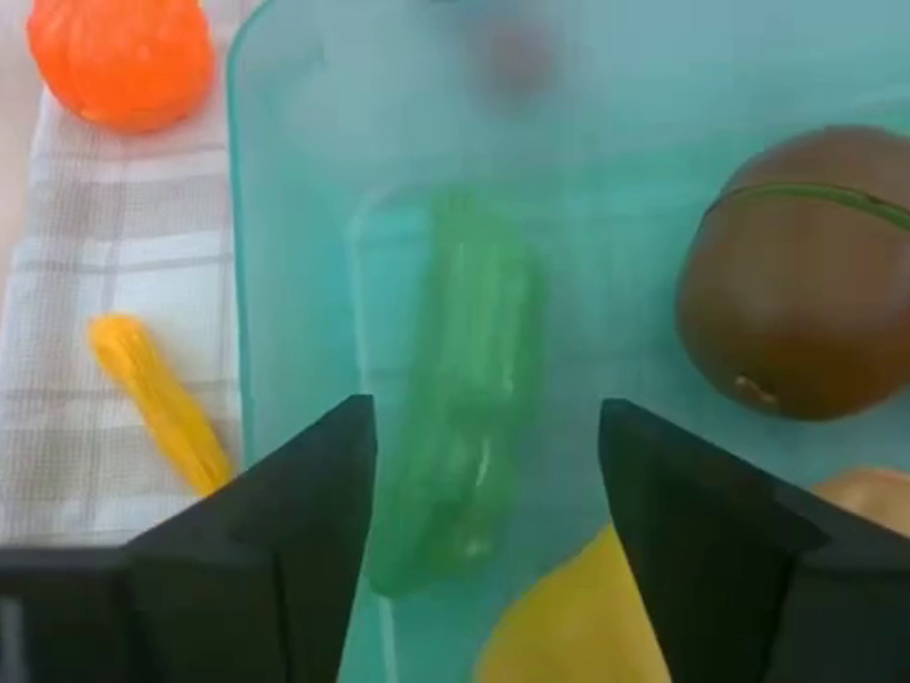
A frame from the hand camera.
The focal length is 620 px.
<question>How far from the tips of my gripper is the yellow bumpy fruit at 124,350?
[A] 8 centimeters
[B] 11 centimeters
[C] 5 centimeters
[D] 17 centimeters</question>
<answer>B</answer>
